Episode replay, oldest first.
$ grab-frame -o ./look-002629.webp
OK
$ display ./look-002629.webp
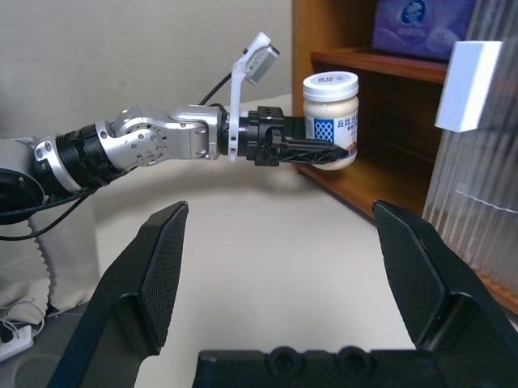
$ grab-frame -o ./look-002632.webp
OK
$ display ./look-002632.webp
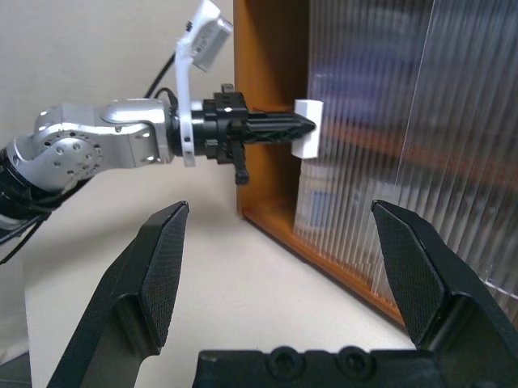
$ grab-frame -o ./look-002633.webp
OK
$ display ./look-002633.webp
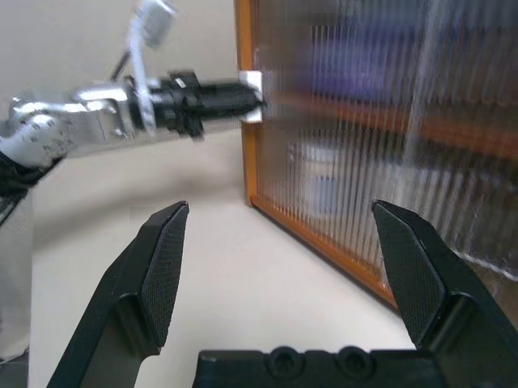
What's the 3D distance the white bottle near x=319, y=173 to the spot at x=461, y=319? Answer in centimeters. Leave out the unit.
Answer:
24.8
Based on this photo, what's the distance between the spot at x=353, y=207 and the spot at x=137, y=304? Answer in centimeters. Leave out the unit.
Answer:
24.9
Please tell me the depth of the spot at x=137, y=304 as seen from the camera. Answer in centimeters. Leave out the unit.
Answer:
6.7
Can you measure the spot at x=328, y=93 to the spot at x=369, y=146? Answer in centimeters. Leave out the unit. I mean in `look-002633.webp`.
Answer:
6.0
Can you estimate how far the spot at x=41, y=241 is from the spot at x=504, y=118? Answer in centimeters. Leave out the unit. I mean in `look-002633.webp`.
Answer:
47.6
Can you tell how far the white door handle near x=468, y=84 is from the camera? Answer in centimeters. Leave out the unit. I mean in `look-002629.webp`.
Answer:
20.0
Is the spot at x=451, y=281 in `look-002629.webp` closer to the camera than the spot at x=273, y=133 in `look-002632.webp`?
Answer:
Yes.
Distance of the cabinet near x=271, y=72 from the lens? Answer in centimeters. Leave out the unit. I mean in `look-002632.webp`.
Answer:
38.2
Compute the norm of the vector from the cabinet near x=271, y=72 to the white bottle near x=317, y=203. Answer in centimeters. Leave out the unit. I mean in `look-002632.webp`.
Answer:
16.7
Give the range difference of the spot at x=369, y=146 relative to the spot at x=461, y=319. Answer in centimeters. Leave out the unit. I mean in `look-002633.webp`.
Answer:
18.3
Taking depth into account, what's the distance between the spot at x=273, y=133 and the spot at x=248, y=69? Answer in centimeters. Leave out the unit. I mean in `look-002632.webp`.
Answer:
11.5
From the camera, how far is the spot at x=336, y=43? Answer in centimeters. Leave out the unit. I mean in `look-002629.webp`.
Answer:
36.8
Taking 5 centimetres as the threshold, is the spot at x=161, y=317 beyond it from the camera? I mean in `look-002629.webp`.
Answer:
Yes.
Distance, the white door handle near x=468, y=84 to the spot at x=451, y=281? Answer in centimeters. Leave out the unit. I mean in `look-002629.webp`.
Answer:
18.3
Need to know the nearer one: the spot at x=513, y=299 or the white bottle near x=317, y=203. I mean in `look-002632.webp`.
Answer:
spot at x=513, y=299
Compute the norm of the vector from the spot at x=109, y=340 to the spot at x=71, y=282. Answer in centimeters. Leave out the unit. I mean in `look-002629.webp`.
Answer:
115.0
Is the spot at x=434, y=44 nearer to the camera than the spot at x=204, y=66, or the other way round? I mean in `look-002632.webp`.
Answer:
spot at x=434, y=44
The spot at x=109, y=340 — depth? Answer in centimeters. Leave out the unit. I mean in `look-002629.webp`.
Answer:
6.2
